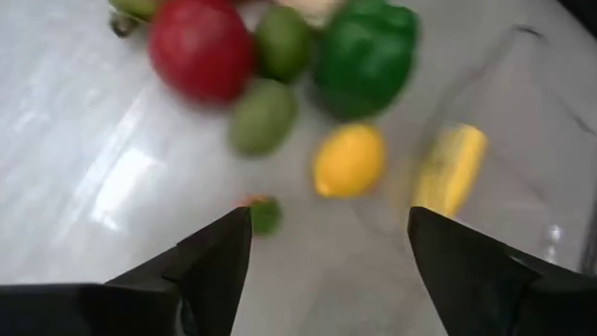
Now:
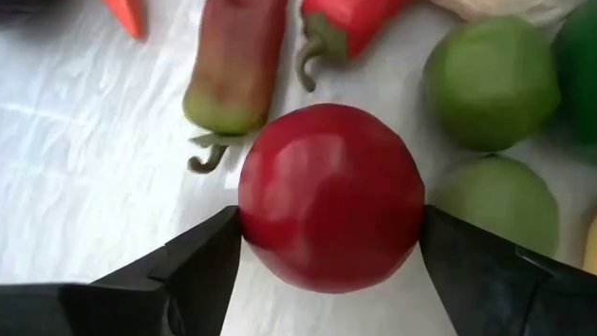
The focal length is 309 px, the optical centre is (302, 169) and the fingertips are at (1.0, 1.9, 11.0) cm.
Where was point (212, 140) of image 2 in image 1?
[127, 15]
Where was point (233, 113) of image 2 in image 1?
[145, 1]
